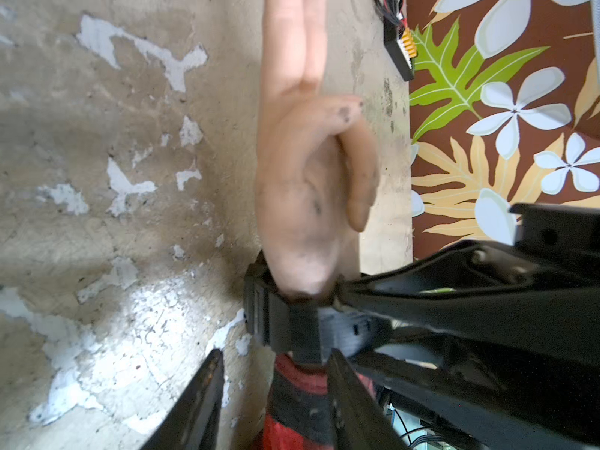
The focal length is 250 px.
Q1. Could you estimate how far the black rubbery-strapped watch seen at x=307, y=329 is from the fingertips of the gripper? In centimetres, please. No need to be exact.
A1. 2

